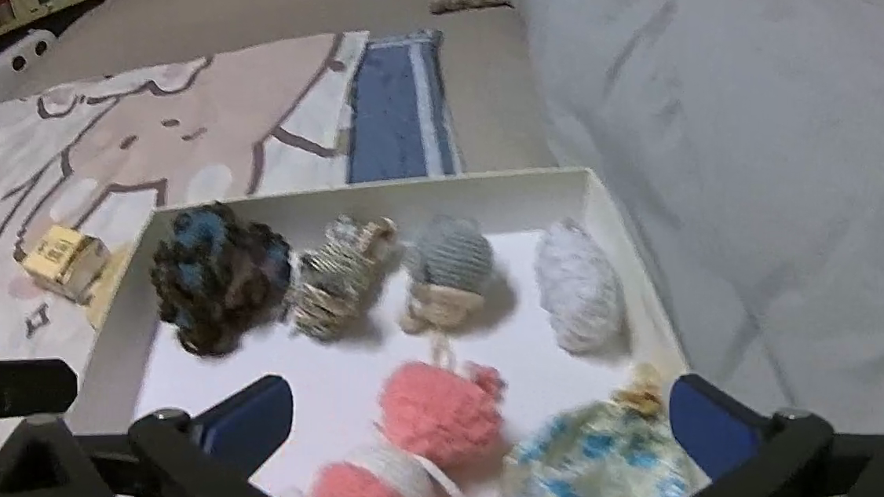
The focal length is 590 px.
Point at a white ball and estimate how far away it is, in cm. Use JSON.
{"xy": [580, 288], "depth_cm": 31.7}
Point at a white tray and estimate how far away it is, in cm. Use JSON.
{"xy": [639, 257], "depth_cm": 35.1}
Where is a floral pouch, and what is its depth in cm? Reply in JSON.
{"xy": [592, 469], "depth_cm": 25.2}
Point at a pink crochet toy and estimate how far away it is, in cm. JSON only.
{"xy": [443, 414], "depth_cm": 25.4}
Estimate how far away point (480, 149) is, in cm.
50.2
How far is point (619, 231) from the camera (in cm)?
34.9
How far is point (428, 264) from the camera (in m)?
0.327
